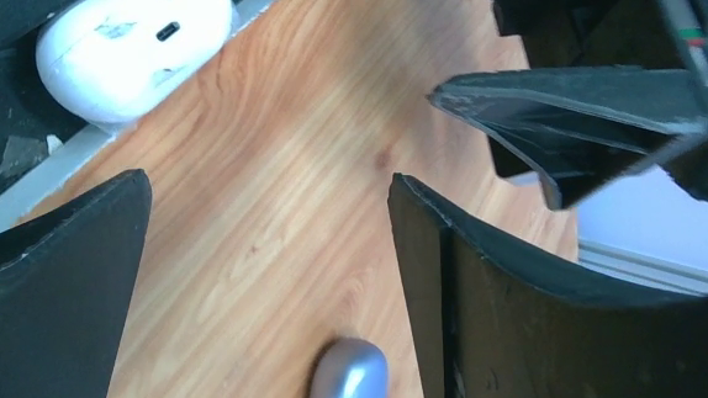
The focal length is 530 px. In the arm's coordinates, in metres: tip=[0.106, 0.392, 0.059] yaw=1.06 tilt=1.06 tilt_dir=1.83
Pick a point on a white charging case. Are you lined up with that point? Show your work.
White charging case: at (144, 30)
Where the gripper would land if lowered vertically: (167, 161)
Gap right in the image ≈ -0.011 m
Gap up in the image ≈ 0.044 m
Image right, in the arm's axes = (cos(yaw), sin(yaw)) = (cos(1.06), sin(1.06)) = (0.489, 0.872)
Image up, in the arm's axes = (-sin(yaw), cos(yaw)) = (-0.872, 0.489)
Move = gap right × image right + gap up × image up = -0.011 × (0.489, 0.872) + 0.044 × (-0.872, 0.489) = (-0.044, 0.012) m
Goal = tip + move = (0.106, 0.392) + (-0.044, 0.012) = (0.062, 0.404) m
Distance to move = √((-0.044)² + 0.012²) = 0.046 m
Lined up (within 0.02 m)? 0.046 ≥ 0.02, so no
